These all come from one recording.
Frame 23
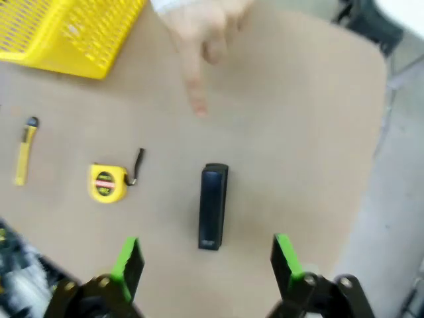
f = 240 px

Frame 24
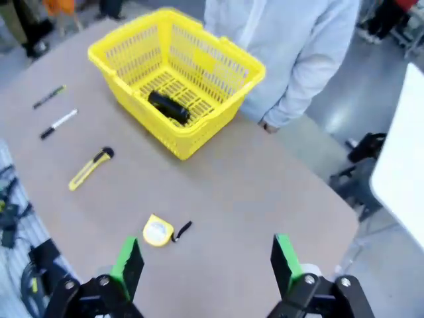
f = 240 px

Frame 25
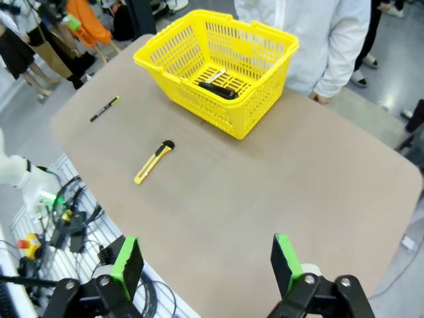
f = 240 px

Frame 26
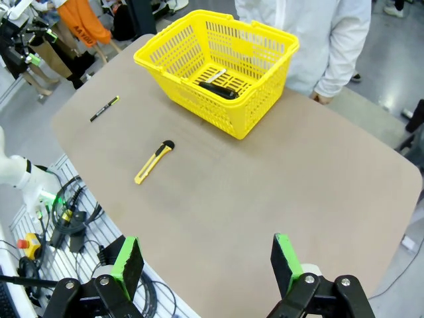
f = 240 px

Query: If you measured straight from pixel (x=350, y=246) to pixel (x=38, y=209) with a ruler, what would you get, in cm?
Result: The 3D distance between pixel (x=350, y=246) and pixel (x=38, y=209) comes to 101.9 centimeters.
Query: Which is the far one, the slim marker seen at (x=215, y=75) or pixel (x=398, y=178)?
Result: Seen from the camera, of the slim marker seen at (x=215, y=75) and pixel (x=398, y=178) the further one is the slim marker seen at (x=215, y=75).
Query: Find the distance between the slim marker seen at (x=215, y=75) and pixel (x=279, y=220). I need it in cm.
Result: The actual distance between the slim marker seen at (x=215, y=75) and pixel (x=279, y=220) is close to 46.4 centimeters.
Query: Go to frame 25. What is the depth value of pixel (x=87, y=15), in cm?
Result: From where the picture was taken, pixel (x=87, y=15) is about 192.5 centimeters away.
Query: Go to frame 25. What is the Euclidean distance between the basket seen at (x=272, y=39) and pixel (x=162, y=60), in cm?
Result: As the crow flies, the basket seen at (x=272, y=39) to pixel (x=162, y=60) is 30.4 centimeters.
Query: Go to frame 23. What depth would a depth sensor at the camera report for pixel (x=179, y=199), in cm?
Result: Pixel (x=179, y=199) is at a depth of 35.2 centimeters.
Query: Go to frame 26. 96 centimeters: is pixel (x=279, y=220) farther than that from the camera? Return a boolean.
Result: False
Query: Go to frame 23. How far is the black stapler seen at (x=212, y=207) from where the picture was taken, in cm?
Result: The z-distance from the camera to the black stapler seen at (x=212, y=207) is 29.6 centimeters.
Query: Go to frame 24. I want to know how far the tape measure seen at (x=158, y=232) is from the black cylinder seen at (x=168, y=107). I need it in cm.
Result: The black cylinder seen at (x=168, y=107) lies at a distance from the tape measure seen at (x=158, y=232) of about 30.4 centimeters.
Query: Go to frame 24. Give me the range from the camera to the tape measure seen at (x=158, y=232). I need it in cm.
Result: The scene depth at the tape measure seen at (x=158, y=232) is 48.3 centimeters.
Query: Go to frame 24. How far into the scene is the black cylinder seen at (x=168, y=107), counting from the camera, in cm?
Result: In camera coordinates, the black cylinder seen at (x=168, y=107) has a depth of 58.9 centimeters.
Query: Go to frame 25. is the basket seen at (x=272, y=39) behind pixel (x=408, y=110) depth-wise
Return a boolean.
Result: False
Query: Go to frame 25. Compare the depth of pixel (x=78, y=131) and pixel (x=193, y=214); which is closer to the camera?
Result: Between pixel (x=78, y=131) and pixel (x=193, y=214), the one closer to the camera is pixel (x=193, y=214).
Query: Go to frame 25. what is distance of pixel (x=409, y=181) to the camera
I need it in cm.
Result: The estimated depth of pixel (x=409, y=181) from the camera is 45.6 centimeters.
